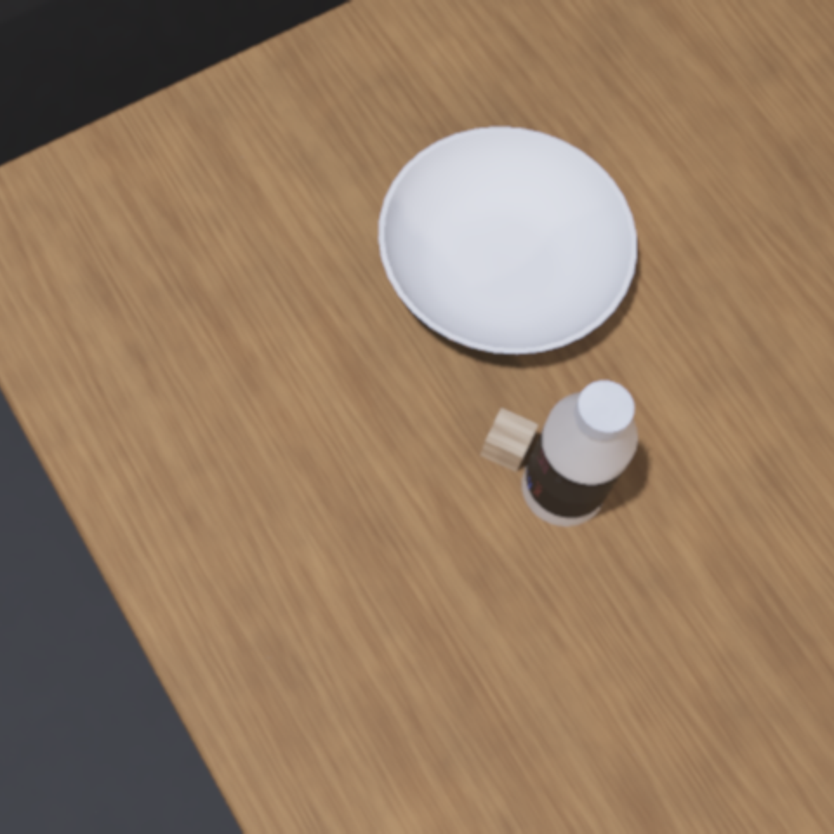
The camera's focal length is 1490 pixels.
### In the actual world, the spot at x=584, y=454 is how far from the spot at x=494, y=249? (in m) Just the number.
0.211

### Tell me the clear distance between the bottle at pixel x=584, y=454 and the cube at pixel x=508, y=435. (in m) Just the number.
0.004

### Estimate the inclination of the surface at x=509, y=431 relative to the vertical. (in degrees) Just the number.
90

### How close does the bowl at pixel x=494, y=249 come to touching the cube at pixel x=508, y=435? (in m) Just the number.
0.035

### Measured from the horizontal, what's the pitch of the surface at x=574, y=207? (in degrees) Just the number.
39

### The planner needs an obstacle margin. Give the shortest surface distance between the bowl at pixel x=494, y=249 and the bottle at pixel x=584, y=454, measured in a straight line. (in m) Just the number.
0.051

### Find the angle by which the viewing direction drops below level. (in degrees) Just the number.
67

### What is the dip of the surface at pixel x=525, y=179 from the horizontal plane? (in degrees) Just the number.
38

